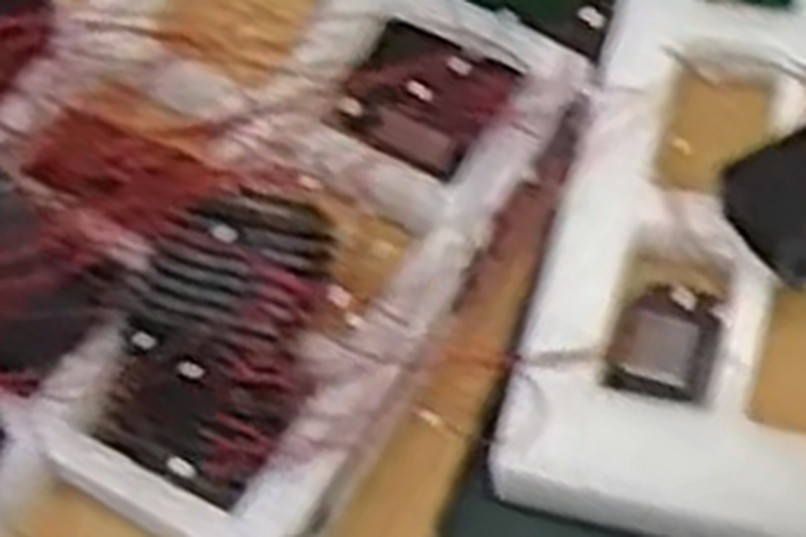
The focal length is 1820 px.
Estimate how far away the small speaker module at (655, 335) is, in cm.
44.0
